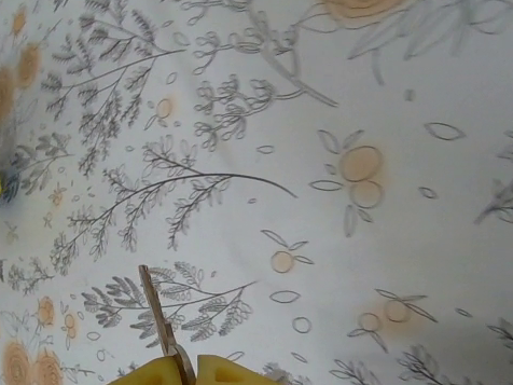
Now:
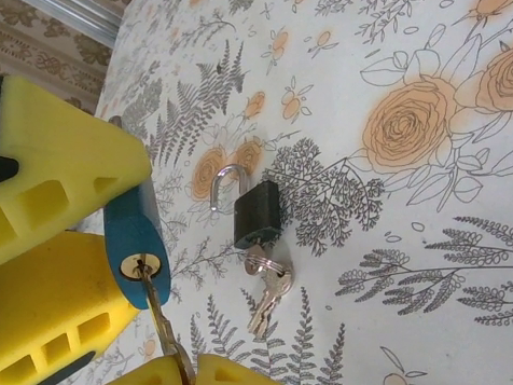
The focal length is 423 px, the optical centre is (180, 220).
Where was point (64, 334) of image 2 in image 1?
out of view
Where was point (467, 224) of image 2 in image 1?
[19, 149]
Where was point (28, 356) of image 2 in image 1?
out of view
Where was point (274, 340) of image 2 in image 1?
out of view
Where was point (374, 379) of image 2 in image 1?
[4, 238]
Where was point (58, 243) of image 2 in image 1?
out of view
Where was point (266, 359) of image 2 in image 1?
out of view
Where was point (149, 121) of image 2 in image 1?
out of view
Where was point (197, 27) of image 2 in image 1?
out of view
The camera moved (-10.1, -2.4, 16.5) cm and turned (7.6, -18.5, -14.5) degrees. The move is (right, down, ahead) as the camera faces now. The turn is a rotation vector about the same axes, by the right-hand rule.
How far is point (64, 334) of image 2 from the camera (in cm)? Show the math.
Same point in image 1: out of view, so can't triangulate
Depth ≈ 12.1 cm
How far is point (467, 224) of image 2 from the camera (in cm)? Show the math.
Same point in image 1: (19, 149)
Lens distortion: small
Without the rotation = (19, 149) rotated by (-7.6, 18.5, 14.5) degrees = (177, 190)
Disparity in x = 177 - 467 = -290 px
Pixels from centre = 177 - 180 = -3 px
Depth = (focal length · move right - pixels from centre · move ahead) / disparity = (423 · (-10.1) - (-3) · 16.5) / (-290) = (-4272.3 - (-49.5)) / (-290) = -4222.8 / (-290) = 14.6 cm
